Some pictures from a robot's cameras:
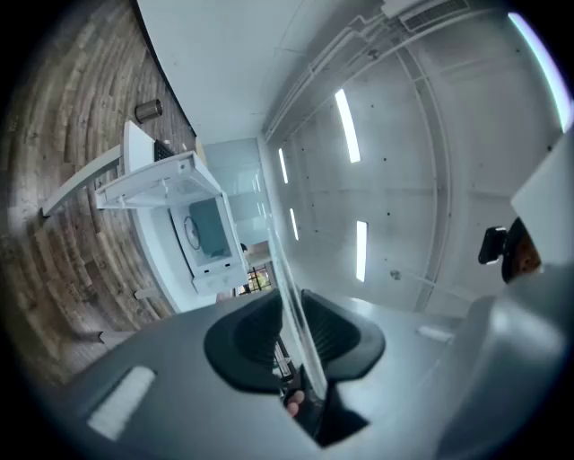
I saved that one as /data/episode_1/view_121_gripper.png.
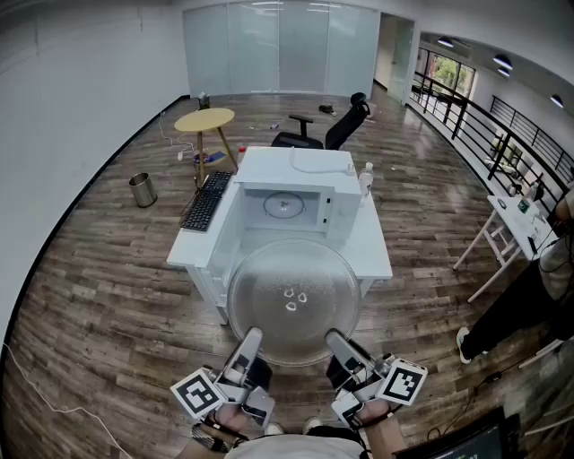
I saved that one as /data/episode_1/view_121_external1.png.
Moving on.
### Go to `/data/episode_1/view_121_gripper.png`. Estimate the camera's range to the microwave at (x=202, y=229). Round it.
0.7 m.

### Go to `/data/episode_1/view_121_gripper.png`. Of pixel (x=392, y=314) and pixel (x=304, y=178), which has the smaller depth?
Pixel (x=392, y=314).

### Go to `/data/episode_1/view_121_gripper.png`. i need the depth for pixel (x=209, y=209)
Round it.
0.7 m.

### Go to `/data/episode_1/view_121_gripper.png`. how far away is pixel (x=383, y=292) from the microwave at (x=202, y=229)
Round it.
3.6 m.

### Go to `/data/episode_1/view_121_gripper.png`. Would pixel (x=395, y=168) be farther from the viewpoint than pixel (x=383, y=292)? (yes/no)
No.

